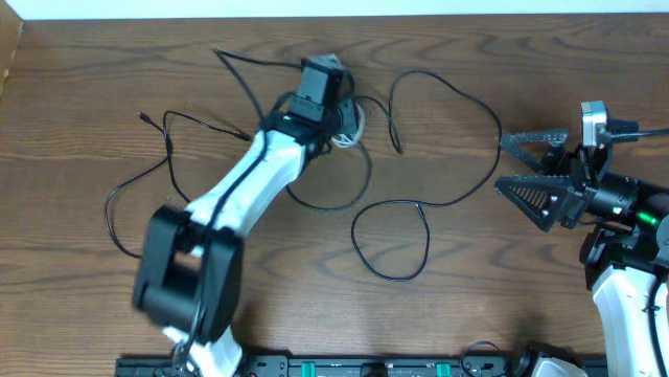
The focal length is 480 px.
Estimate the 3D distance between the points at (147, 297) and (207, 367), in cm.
17.7
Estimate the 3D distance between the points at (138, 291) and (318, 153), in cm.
28.9
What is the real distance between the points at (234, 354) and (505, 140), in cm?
47.3
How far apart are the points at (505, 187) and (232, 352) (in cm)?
42.6
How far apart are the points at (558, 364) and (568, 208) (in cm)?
26.2
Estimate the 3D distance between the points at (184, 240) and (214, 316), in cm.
8.8
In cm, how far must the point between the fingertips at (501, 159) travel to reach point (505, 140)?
4.7
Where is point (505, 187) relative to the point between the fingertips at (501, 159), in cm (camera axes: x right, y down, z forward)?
-0.9, 3.5, -4.0
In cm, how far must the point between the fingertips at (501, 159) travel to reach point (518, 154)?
5.6
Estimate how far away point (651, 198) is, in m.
0.520
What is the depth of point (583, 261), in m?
0.586
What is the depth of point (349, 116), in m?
0.773
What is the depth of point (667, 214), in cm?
47.3
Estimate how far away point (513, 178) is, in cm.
54.3
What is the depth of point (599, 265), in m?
0.569
